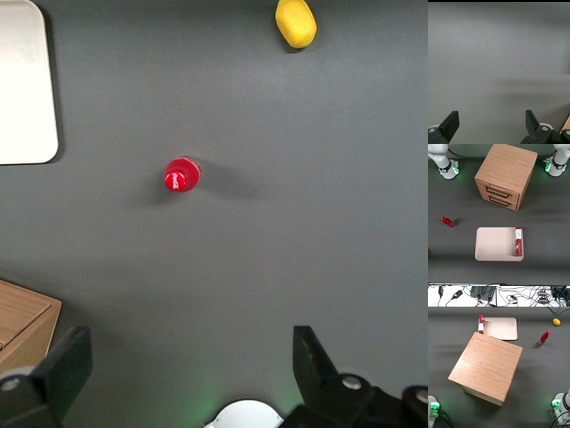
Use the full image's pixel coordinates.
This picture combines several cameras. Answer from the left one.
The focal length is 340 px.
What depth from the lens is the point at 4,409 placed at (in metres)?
0.083

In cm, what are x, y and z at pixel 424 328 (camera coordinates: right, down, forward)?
(42.7, 23.2, 69.3)

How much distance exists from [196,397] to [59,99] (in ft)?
2.123

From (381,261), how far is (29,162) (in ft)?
2.257

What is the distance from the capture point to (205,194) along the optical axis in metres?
0.635

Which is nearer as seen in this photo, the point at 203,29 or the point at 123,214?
the point at 203,29

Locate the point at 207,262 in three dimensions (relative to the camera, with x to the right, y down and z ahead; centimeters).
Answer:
(-1.3, 9.3, 66.2)

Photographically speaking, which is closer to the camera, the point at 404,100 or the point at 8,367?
the point at 8,367

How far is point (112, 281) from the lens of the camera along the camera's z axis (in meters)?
0.668

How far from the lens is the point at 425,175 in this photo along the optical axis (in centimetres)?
63.2

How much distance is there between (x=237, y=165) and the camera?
0.625m

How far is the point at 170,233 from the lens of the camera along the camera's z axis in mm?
650

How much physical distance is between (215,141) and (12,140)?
36.5 centimetres

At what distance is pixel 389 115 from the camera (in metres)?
0.610

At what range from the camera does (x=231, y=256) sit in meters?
0.660

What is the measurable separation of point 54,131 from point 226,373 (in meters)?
0.583

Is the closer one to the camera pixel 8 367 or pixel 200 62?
pixel 8 367
